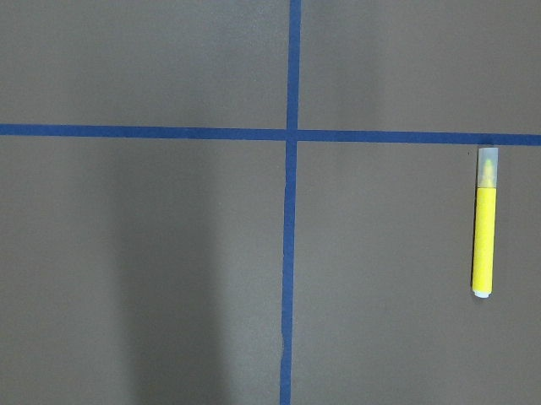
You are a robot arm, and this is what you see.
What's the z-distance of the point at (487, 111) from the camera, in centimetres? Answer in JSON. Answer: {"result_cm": 35.1}
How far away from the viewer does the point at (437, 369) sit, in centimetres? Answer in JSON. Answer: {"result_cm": 36.5}
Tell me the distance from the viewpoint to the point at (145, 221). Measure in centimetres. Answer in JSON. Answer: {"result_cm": 35.4}
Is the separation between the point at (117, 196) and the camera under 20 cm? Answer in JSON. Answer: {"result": false}
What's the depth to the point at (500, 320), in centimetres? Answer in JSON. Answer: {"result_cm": 36.3}
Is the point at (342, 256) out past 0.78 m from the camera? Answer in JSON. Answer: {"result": false}
